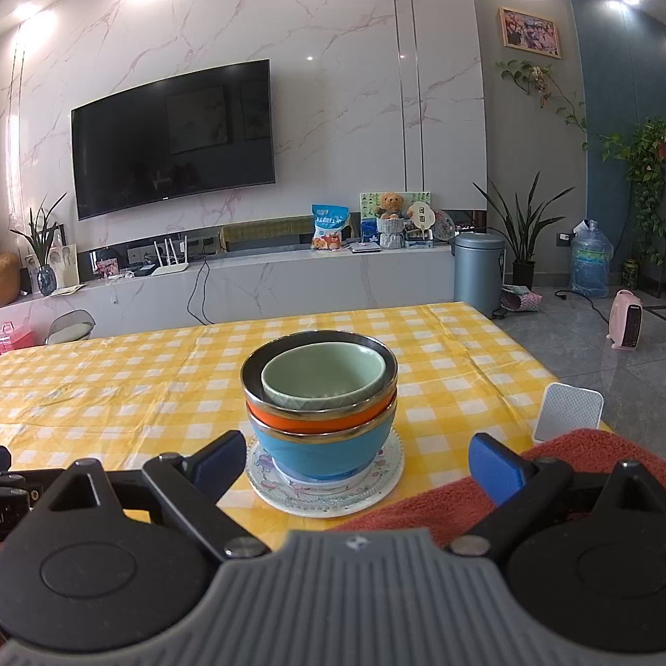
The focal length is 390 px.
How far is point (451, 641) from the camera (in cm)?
3.6
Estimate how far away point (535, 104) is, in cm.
179.9
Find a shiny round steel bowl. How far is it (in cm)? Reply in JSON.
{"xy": [252, 368], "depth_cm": 29.0}
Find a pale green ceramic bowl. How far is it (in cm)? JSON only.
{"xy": [323, 375], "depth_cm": 31.8}
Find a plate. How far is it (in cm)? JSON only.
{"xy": [297, 498], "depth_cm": 28.5}
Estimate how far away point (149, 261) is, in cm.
191.8
